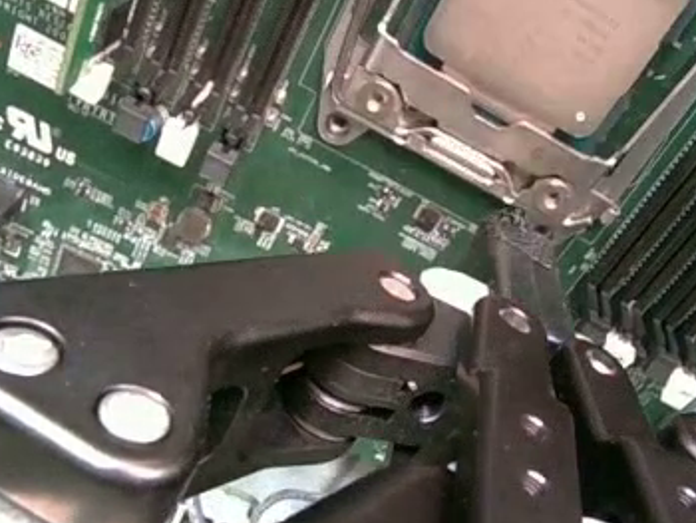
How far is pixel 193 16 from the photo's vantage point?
0.18 meters

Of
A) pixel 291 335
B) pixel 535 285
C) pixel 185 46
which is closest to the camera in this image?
pixel 291 335

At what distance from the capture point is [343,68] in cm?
17.5

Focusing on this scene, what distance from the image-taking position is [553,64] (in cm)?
16.2

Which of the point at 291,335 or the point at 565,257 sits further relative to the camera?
the point at 565,257

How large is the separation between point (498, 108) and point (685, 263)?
62 millimetres

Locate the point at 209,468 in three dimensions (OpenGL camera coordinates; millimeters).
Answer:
(-17, -25, -98)

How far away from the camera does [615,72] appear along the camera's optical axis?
0.528ft

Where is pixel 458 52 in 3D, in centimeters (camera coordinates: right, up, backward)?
(2.3, 4.3, -16.5)

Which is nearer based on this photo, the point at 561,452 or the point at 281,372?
the point at 561,452

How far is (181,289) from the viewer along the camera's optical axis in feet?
0.31

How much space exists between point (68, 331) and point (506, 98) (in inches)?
4.58

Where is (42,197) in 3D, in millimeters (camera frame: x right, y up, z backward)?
(-77, 16, -213)

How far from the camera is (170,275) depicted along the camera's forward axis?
95mm

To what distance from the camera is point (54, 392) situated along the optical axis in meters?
0.07

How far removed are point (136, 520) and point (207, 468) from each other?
28 mm

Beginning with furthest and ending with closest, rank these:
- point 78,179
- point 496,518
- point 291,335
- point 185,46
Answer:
point 78,179 → point 185,46 → point 291,335 → point 496,518

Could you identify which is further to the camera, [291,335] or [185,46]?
[185,46]

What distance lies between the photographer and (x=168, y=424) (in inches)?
2.89

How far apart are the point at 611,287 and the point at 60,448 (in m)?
0.15

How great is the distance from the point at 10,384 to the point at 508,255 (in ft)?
0.34

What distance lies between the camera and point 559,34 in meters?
0.16

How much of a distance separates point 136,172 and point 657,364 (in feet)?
0.45
